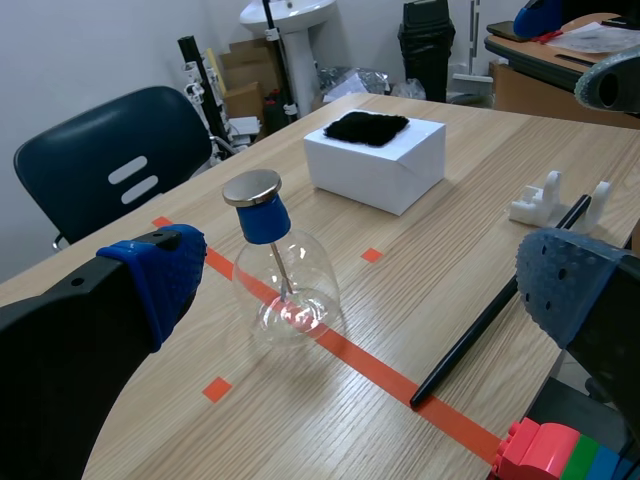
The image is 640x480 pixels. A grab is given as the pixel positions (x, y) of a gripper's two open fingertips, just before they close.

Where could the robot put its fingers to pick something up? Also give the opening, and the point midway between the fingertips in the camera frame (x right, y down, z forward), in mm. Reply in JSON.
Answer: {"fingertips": [[223, 211], [301, 223]], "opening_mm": 77, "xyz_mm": [-51, -24, 321]}

